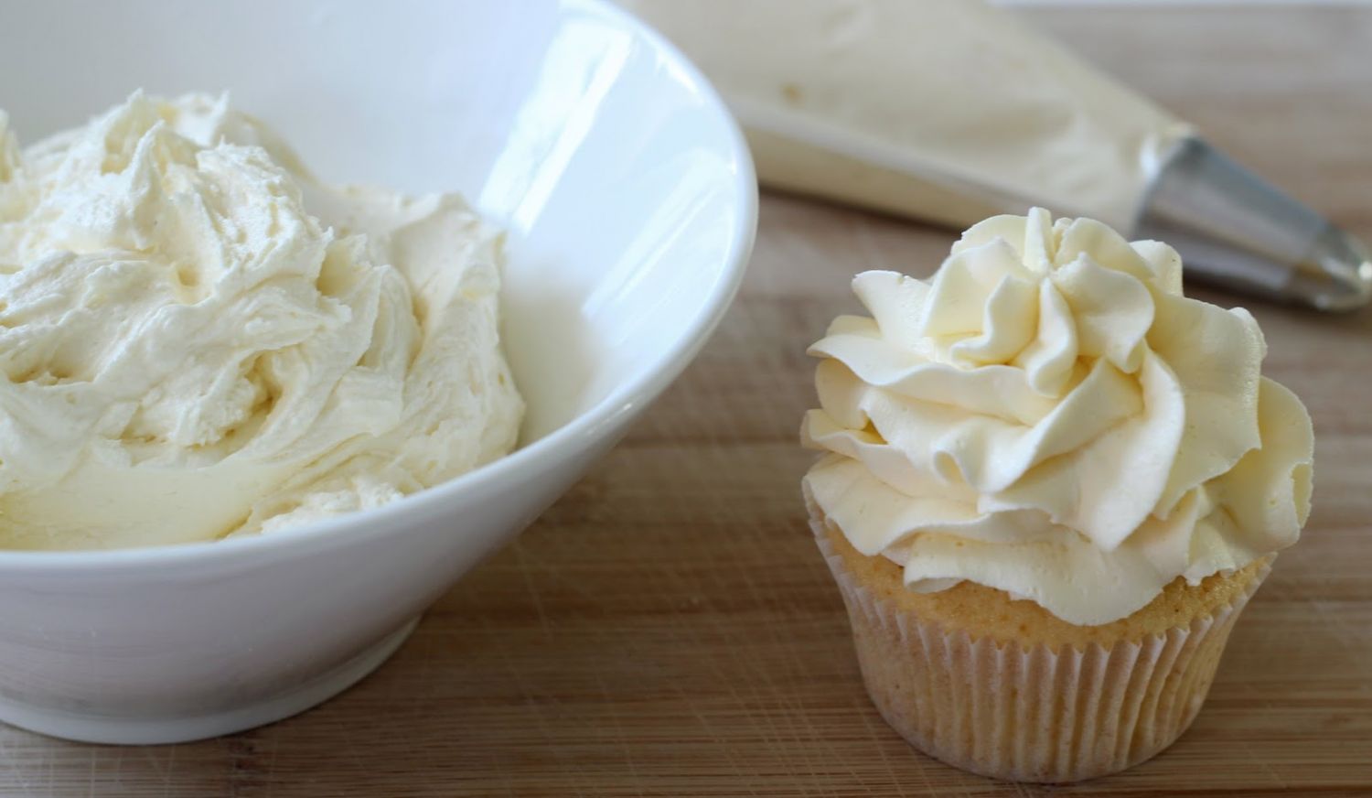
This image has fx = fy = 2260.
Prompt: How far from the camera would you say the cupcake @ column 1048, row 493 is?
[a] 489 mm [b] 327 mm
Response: b

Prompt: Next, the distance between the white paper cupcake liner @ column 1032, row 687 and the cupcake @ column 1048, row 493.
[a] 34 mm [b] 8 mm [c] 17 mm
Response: a

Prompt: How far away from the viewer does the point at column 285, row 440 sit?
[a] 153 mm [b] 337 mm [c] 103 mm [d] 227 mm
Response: b

